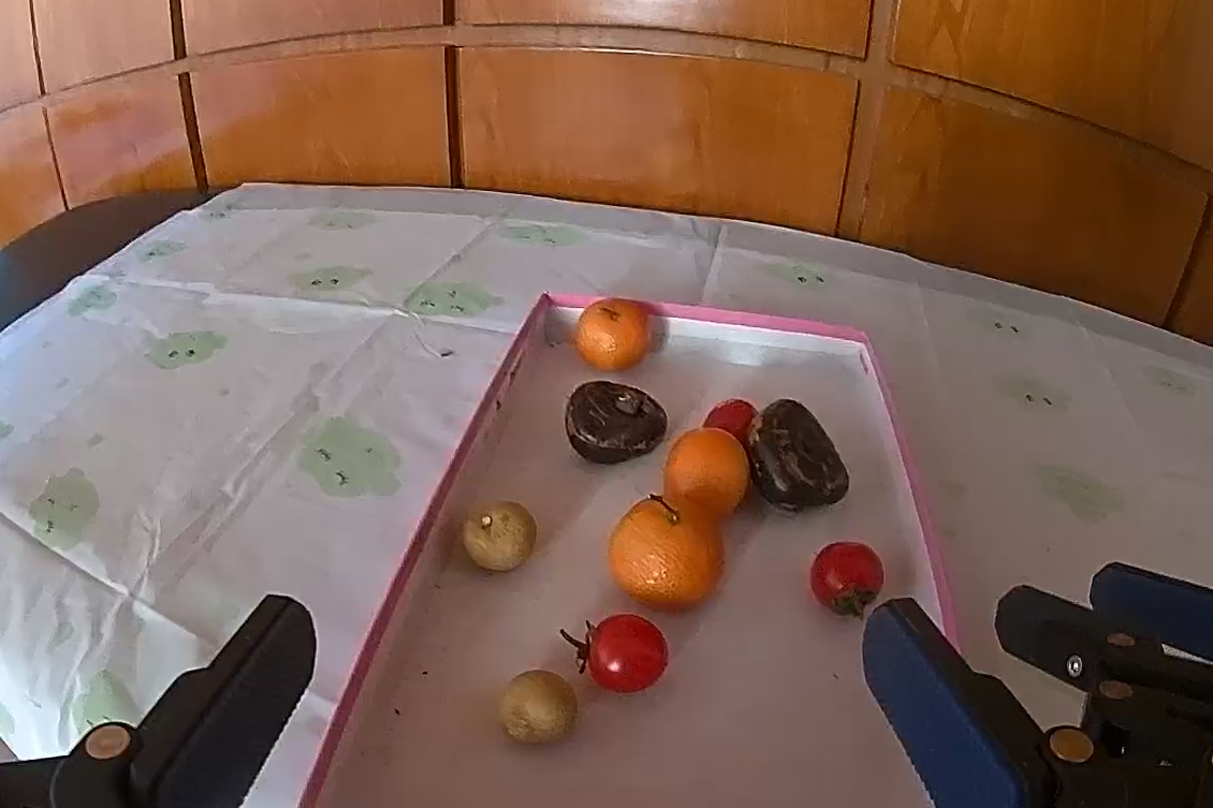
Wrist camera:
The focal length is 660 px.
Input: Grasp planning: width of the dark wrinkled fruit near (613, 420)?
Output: 4.5 cm.
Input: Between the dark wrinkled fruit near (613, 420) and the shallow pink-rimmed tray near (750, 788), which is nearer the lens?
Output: The shallow pink-rimmed tray.
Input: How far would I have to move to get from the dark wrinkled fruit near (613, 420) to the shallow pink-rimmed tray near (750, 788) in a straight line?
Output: 16.2 cm.
